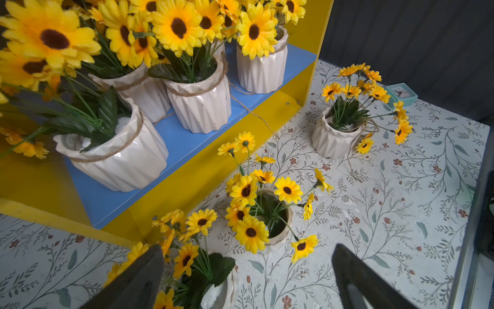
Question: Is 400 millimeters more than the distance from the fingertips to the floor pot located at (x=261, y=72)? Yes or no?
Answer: yes

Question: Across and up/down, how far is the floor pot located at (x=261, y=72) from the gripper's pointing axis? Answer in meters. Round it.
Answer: right by 0.02 and up by 0.07

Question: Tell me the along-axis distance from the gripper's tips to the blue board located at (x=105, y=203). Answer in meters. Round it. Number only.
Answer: 0.11

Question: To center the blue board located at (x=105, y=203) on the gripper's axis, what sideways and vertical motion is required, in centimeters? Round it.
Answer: left by 18 and down by 6

